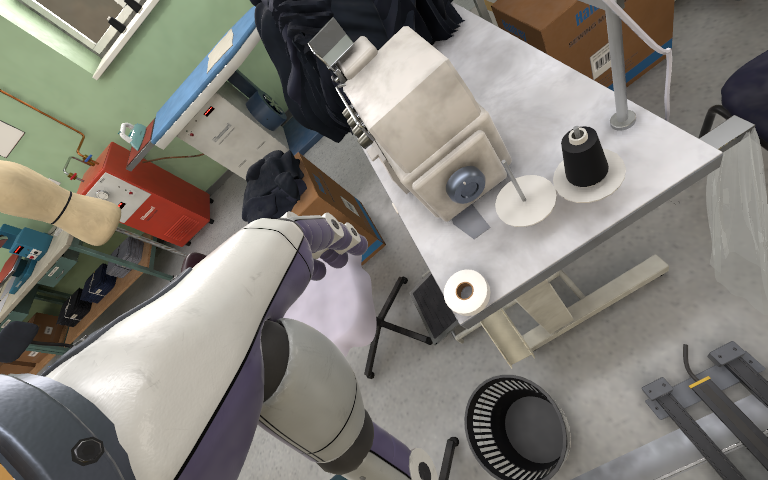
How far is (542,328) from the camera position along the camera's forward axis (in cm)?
127.3

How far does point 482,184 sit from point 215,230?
10.232 ft

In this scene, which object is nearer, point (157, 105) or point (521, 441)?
point (521, 441)

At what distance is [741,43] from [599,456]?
1645mm

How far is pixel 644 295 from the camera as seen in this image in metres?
1.207

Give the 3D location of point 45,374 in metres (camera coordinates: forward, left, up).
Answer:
(0.072, 0.070, -0.028)

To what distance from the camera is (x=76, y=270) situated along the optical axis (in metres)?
3.772

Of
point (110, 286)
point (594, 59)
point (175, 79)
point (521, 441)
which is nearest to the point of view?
point (521, 441)

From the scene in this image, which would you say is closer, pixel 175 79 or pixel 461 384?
pixel 461 384

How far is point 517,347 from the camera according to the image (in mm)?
1066

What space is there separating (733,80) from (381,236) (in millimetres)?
1511

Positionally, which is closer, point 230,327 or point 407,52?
point 230,327

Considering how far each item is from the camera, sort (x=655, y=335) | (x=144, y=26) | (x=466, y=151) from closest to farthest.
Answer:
(x=466, y=151) → (x=655, y=335) → (x=144, y=26)

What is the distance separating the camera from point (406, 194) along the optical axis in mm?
970

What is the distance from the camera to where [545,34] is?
1.237 m

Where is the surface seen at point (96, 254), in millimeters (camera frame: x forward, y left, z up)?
(2892, 2391, -121)

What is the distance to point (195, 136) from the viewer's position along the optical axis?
2621 mm

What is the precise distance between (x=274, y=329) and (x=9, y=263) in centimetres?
431.0

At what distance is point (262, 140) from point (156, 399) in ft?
9.936

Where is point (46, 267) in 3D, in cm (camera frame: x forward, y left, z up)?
(280.1, 271.8, -22.1)

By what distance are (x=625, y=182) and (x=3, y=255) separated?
498.3 cm

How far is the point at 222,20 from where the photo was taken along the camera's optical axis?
2.671 m

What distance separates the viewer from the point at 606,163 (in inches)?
23.45
